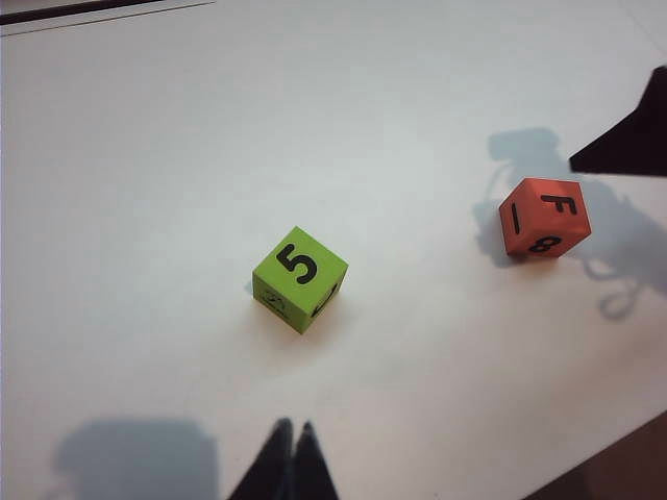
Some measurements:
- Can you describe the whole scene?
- Two cubes with black characters on their faces, one green and one red, rest on a white surface. Dark pointed gripper parts reach in from the bottom and right edges, and soft shadows fall on the surface.
- Depth estimate for pixel (368, 77), please. I need it in centimetres. A rough figure will do.
- Approximately 51 cm.
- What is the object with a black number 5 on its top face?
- A green cube
- Pixel (632, 479) — depth? I need it in centimetres. A rough figure will do.
- Approximately 37 cm.
- Which of these is closer to the viewer: pixel (304, 184) or the green cube seen at (300, 278)?
- The green cube seen at (300, 278).
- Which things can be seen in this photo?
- A green cube, a red cube, a white surface and dark gripper tips are in view.
- So which is further, pixel (572, 20) or pixel (483, 428)?
- Pixel (572, 20).
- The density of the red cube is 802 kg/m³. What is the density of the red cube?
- The density of the red cube is 802 kg/m³.
